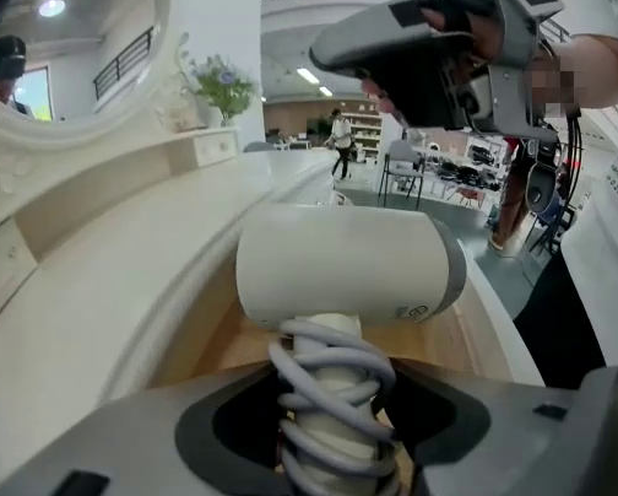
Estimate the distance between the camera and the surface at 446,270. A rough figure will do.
7 cm.
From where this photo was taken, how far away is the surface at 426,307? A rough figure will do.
8 cm.
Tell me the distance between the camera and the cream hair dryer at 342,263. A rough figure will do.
7 cm.
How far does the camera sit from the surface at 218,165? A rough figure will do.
45 cm.
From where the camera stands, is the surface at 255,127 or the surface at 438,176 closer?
The surface at 255,127.
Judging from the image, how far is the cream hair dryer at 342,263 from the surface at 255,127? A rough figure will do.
111 cm.
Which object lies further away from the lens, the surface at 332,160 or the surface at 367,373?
The surface at 332,160.
